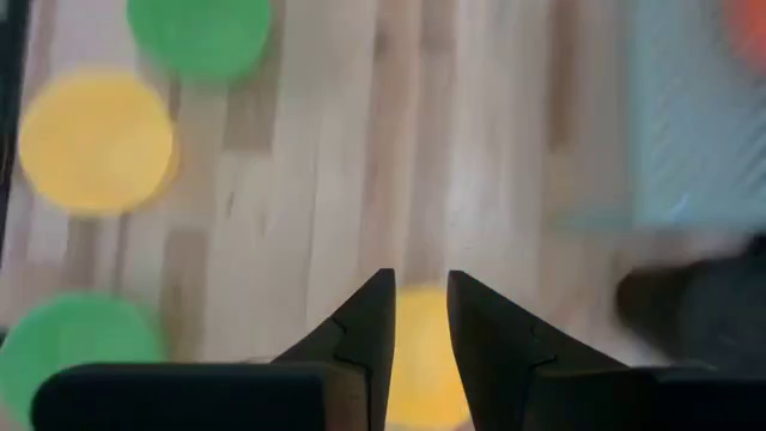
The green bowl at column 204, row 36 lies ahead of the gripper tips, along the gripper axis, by 30 centimetres.
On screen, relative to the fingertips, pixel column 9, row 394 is lower.
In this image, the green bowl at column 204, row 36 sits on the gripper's left.
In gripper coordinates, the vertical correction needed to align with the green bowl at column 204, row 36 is 9 centimetres up.
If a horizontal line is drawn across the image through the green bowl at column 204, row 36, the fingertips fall below it.
